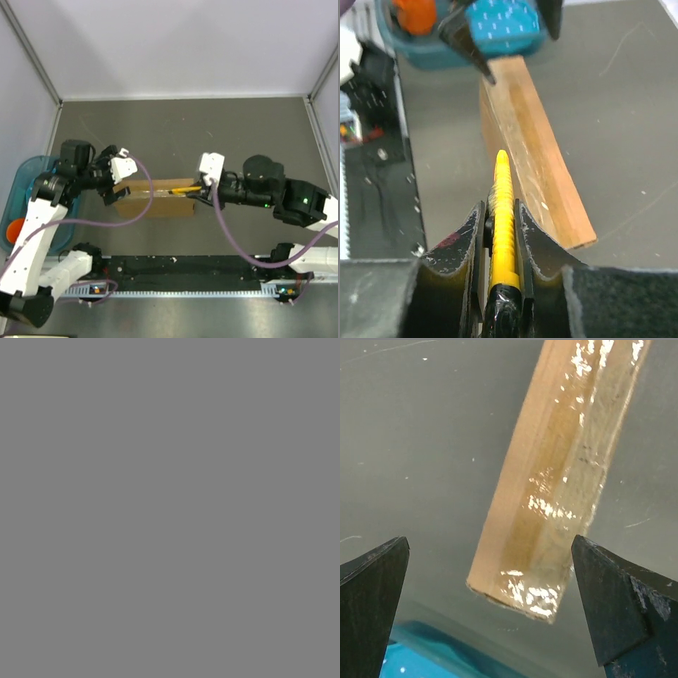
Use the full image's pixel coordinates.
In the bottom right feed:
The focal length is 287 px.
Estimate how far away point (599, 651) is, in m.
0.11
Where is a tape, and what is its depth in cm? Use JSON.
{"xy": [571, 478], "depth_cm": 17.1}
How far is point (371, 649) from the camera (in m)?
0.11
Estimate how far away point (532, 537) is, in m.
0.18
